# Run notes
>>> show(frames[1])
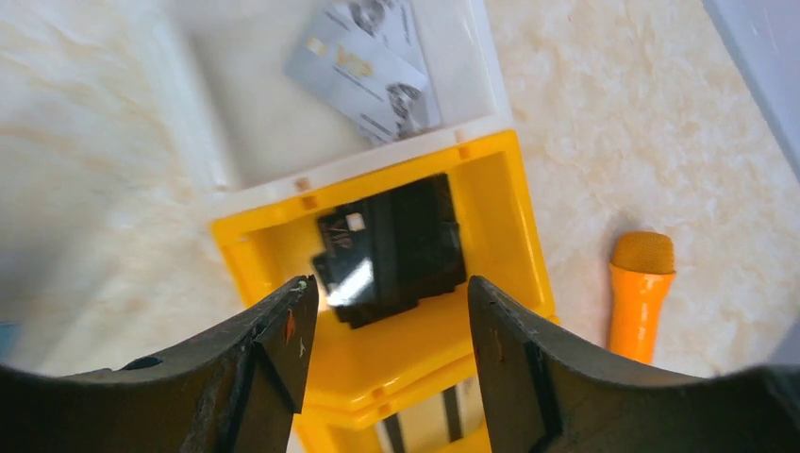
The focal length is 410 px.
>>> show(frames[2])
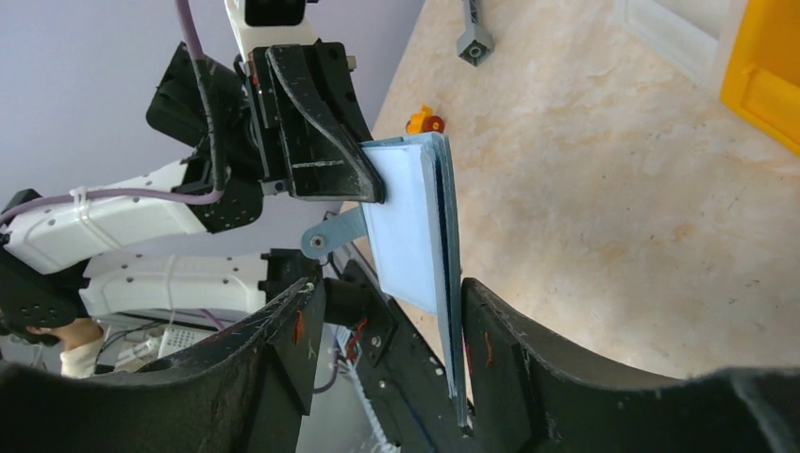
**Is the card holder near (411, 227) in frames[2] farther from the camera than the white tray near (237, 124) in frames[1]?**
no

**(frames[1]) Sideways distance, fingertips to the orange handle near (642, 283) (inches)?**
7.9 inches right

